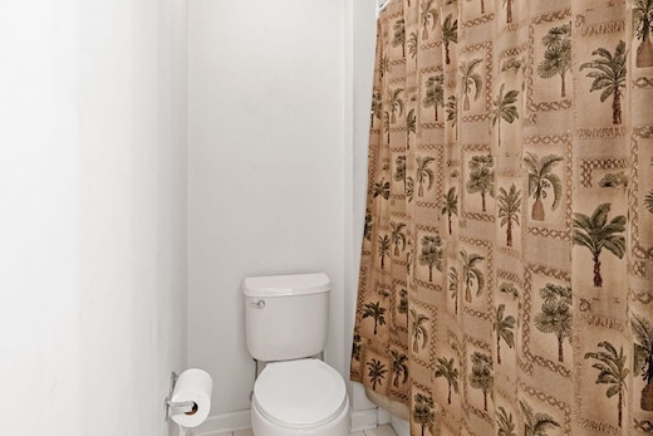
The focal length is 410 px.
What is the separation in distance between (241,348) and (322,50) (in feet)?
5.25

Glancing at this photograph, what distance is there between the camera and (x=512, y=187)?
109 centimetres

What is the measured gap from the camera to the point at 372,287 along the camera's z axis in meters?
2.02

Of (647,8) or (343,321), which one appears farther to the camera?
(343,321)

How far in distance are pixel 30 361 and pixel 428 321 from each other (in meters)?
1.38

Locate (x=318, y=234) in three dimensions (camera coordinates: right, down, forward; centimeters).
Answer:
(-4, 9, 222)

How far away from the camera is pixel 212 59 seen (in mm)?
2073

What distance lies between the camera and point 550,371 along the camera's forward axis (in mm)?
937

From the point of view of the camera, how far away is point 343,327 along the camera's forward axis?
221cm

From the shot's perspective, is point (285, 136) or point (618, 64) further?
point (285, 136)

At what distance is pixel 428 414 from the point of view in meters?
1.51

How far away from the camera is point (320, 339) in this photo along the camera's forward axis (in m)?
2.05

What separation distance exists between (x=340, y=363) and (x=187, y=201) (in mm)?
1161

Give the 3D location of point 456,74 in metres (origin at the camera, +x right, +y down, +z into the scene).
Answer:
(0.44, -0.48, 1.40)

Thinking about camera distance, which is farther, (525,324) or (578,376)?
(525,324)

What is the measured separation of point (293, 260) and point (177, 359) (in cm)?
83

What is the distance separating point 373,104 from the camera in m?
2.07

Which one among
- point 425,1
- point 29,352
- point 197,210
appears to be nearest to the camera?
point 29,352

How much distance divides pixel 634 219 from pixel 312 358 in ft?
5.19

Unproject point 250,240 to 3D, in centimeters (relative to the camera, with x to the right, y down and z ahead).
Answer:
(-39, 12, 214)

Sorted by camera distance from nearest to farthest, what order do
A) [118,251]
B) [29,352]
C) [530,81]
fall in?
1. [29,352]
2. [118,251]
3. [530,81]

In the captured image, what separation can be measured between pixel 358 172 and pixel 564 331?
1.35 m

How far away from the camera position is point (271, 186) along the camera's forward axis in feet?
7.09
